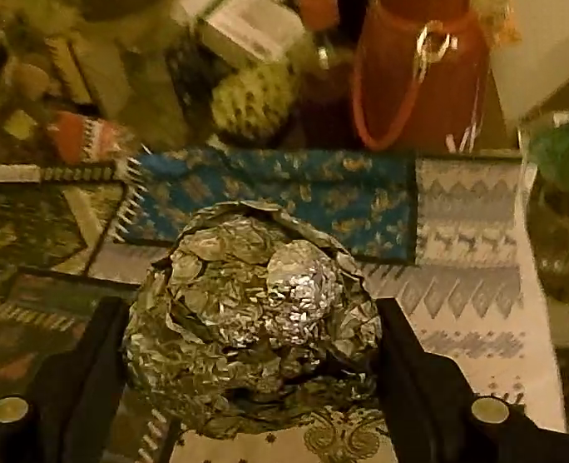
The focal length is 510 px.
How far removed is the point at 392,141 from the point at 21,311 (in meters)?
0.329

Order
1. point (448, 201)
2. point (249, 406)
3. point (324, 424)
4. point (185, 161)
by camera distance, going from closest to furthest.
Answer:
point (249, 406) → point (324, 424) → point (448, 201) → point (185, 161)

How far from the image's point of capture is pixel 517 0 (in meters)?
0.584

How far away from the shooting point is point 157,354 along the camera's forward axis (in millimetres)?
101

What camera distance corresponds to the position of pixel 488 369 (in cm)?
30.6

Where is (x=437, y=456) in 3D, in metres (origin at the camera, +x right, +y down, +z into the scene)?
(0.024, 0.036, 0.073)

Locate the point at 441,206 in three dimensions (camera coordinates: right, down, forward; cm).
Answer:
(12.2, -1.8, 38.5)

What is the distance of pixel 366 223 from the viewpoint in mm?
389

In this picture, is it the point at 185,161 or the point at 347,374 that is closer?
the point at 347,374

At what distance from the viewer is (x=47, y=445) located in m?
0.070

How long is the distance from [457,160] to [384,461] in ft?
0.687

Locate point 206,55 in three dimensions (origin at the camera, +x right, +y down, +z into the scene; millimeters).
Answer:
(-78, -178, 493)

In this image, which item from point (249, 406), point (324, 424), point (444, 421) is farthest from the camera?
point (324, 424)

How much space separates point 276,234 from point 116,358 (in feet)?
0.146

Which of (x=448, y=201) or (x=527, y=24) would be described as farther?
(x=527, y=24)

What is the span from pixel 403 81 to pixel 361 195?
0.323 ft

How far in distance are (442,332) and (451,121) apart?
150mm

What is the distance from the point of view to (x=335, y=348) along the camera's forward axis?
3.98 inches

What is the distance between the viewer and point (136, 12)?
39.7cm

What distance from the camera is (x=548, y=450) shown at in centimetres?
6.8

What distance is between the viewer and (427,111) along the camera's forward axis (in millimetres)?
351

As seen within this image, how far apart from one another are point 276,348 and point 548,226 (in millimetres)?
604

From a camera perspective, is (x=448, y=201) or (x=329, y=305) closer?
(x=329, y=305)
